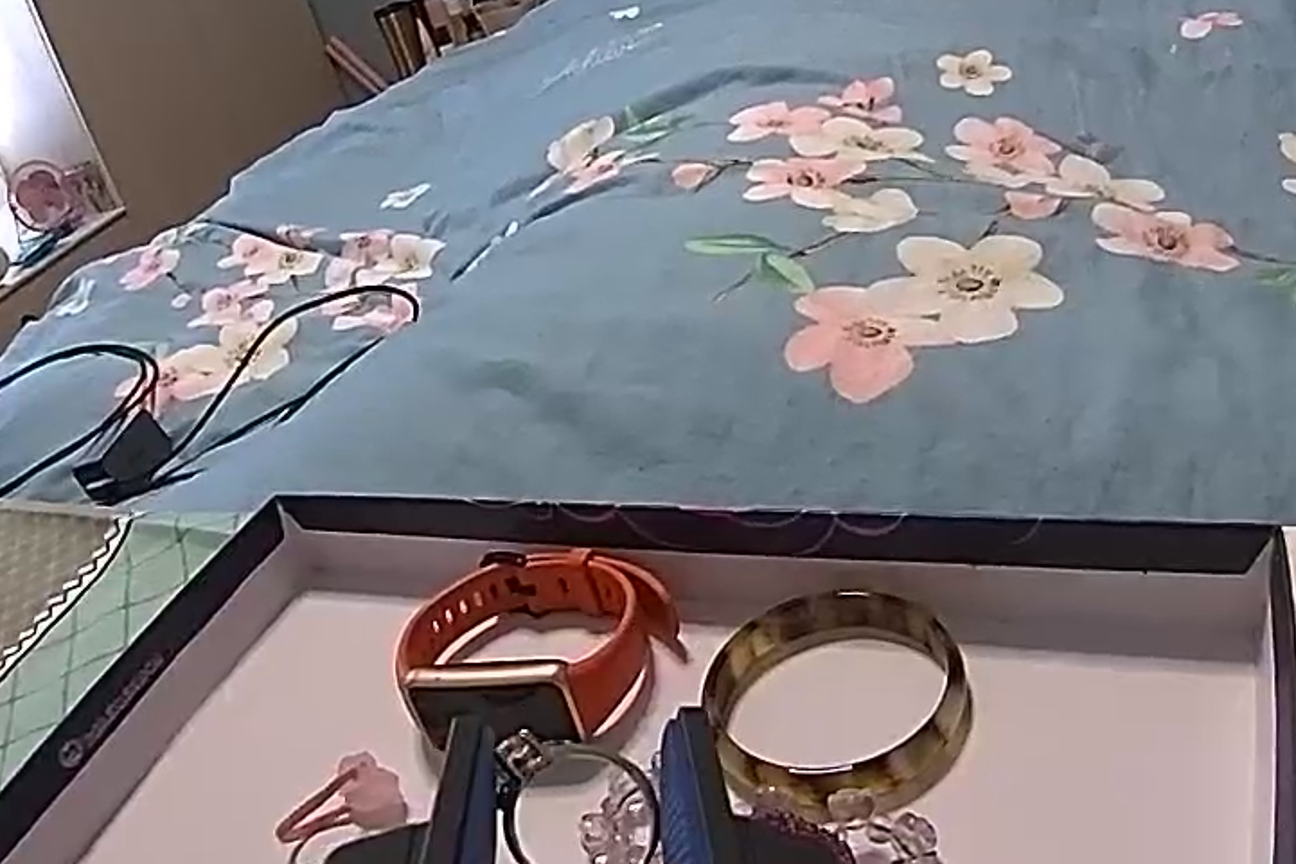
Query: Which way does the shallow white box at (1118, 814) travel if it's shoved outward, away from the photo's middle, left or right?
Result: Right.
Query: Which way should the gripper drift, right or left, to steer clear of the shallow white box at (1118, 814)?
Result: Left.
